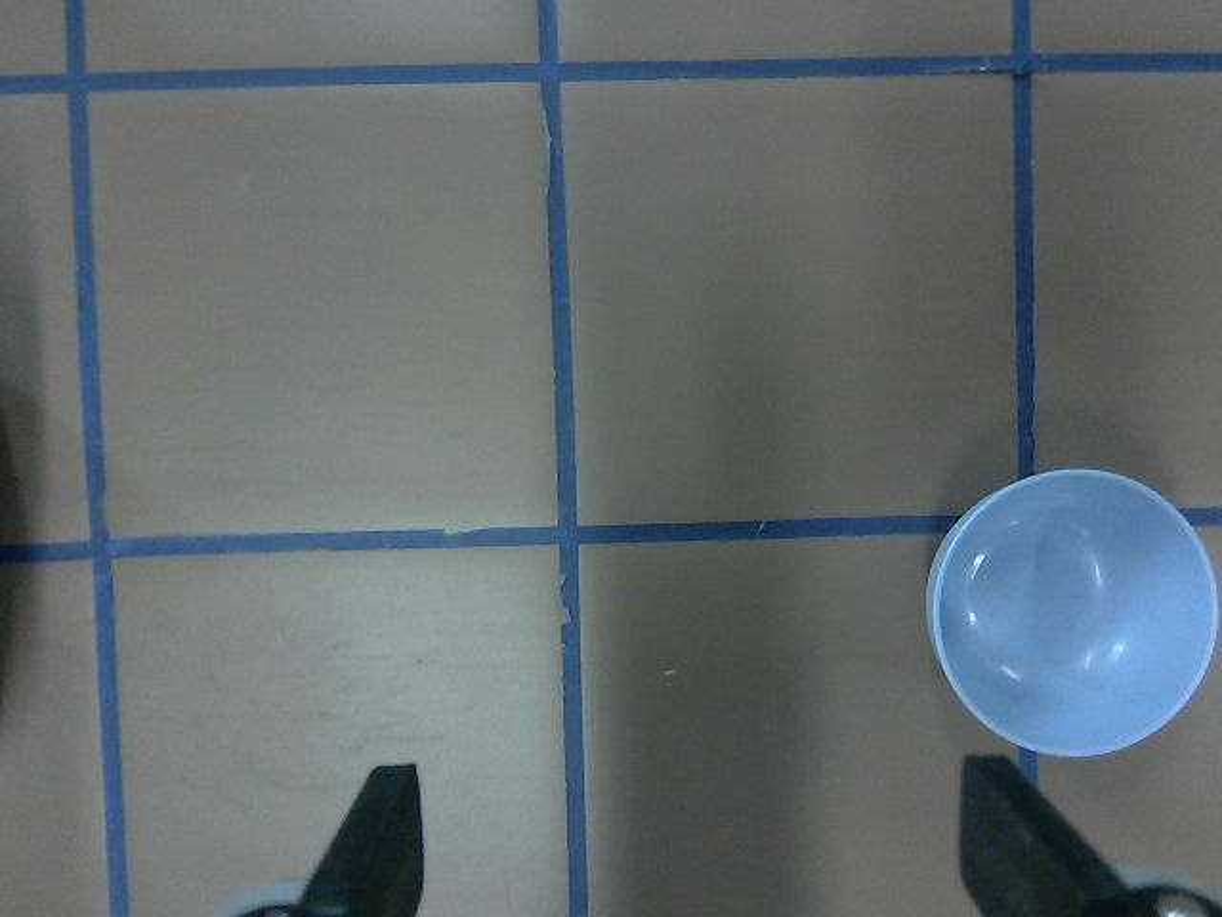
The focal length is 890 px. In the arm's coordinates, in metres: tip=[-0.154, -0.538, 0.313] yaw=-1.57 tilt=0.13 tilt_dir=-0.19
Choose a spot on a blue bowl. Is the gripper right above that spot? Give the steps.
Blue bowl: pixel (1072, 597)
Going straight down, the gripper lands at: (632, 580)
Gap right in the image ≈ 0.231 m
Gap up in the image ≈ -0.015 m
Image right, in the arm's axes = (cos(yaw), sin(yaw)) = (cos(-1.57), sin(-1.57)) = (0.001, -1.000)
Image up, in the arm's axes = (-sin(yaw), cos(yaw)) = (1.000, 0.001)
Move = gap right × image right + gap up × image up = 0.231 × (0.001, -1.000) + (-0.015) × (1.000, 0.001) = (-0.015, -0.231) m
New position = tip + move = (-0.154, -0.538) + (-0.015, -0.231) = (-0.169, -0.769) m
Length of the move = √((-0.015)² + (-0.231)²) = 0.231 m
Lined up (within 0.02 m)? 0.231 ≥ 0.02, so no
